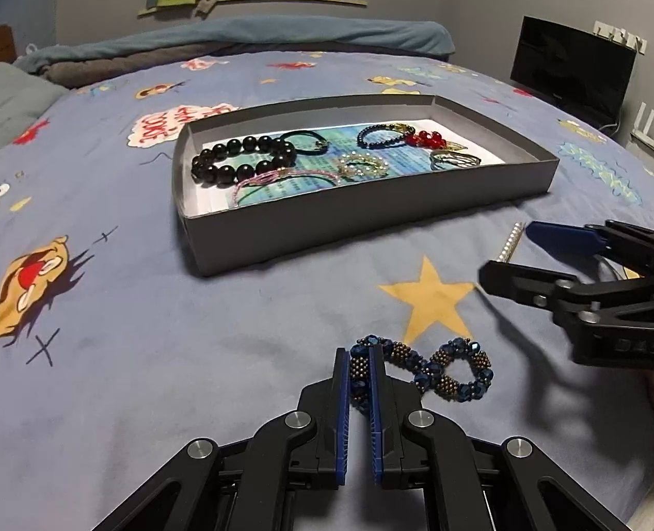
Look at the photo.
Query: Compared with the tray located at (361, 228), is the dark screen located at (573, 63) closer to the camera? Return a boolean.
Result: false
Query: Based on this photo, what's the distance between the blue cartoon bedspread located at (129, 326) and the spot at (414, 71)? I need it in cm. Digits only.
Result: 87.0
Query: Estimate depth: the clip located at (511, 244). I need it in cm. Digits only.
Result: 17.7
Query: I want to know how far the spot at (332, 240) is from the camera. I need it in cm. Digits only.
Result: 17.2
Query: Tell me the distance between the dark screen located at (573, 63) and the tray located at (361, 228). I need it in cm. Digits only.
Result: 172.8
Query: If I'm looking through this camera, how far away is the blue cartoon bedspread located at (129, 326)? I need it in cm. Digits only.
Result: 12.4
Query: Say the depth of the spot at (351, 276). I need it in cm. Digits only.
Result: 15.7
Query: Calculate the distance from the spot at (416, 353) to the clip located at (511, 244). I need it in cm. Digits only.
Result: 10.6
